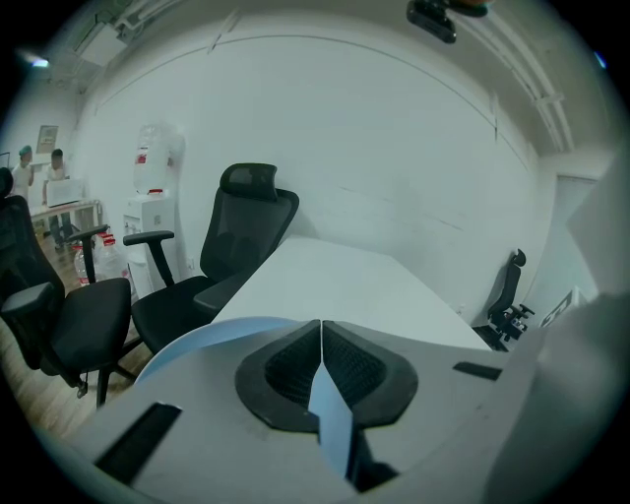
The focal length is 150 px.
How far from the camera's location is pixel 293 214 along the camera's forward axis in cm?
66.9

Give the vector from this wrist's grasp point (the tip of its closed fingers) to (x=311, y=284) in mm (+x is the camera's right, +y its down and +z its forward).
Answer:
(-25, 32, 250)

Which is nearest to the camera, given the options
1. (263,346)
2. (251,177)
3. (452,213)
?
(263,346)

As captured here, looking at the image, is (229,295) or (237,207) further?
(237,207)

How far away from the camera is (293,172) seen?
0.765 meters

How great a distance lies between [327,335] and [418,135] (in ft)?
3.771

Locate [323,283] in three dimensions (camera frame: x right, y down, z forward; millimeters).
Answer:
(13, 85, 380)

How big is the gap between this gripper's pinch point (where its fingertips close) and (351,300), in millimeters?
239

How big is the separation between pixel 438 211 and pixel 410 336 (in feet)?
3.118

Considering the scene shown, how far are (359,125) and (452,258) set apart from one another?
1.127m

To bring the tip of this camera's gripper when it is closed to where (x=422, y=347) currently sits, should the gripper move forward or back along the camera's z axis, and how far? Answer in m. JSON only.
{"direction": "back", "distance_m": 0.051}

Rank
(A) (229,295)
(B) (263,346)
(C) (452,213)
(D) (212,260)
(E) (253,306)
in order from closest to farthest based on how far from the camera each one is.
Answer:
1. (B) (263,346)
2. (E) (253,306)
3. (A) (229,295)
4. (D) (212,260)
5. (C) (452,213)

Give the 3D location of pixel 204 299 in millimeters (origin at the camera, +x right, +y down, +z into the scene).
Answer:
(-232, 100, 251)

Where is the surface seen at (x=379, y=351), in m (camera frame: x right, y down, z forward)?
(0.031, 0.051, 0.063)

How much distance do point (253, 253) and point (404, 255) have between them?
904 millimetres

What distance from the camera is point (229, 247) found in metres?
0.701

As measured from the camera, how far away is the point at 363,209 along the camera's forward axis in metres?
0.824

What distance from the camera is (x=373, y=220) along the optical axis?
2.760ft

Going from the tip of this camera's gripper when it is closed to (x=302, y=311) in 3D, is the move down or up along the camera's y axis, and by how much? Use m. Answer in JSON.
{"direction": "down", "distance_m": 0.060}

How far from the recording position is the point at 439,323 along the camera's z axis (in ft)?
0.950

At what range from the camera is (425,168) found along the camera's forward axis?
0.745 m

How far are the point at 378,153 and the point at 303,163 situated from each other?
1.415ft

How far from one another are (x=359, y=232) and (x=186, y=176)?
3.940 ft

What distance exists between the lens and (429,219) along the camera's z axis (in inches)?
32.92

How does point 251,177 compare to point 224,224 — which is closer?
point 251,177

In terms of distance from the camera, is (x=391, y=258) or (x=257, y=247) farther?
(x=391, y=258)

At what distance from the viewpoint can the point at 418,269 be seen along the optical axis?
93.0 cm
